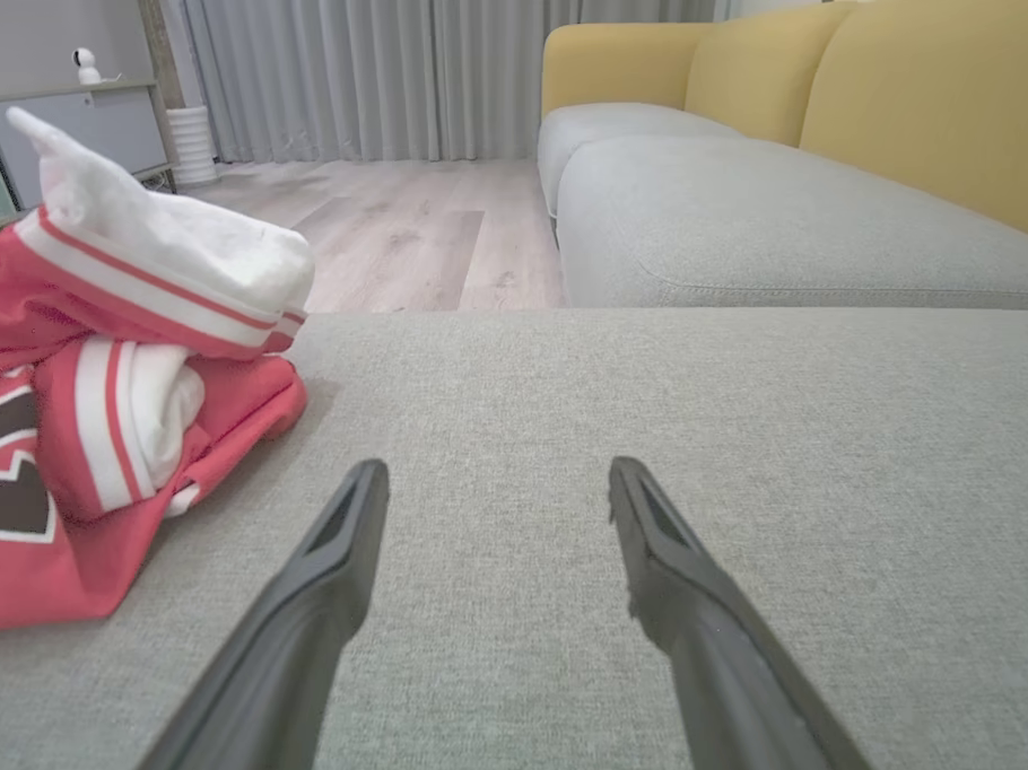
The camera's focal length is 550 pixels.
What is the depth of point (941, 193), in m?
0.90
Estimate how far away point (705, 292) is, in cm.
57.1
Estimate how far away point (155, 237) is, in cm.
20.5
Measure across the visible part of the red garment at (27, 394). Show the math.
Physical size: about 13.4 cm
Edges: (4, 231), (59, 620)
Size in pixels = sqrt((59 - 4)^2 + (620 - 231)^2) = 393 px
